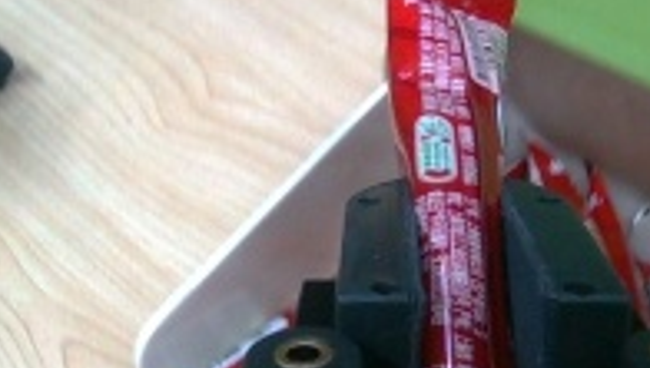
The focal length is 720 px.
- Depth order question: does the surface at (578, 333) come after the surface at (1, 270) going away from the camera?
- no
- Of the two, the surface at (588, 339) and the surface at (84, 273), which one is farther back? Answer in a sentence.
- Given the surface at (588, 339) and the surface at (84, 273), the farther one from the lens is the surface at (84, 273).
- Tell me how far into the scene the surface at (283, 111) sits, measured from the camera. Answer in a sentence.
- The range from the camera to the surface at (283, 111) is 0.326 m.
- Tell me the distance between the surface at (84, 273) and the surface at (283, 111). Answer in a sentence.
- Between the surface at (84, 273) and the surface at (283, 111), the distance is 0.108 m.
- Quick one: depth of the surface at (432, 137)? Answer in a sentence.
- From the lens, the surface at (432, 137) is about 0.110 m away.
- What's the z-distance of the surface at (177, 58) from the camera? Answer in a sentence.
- Seen from the camera, the surface at (177, 58) lies at a depth of 0.359 m.
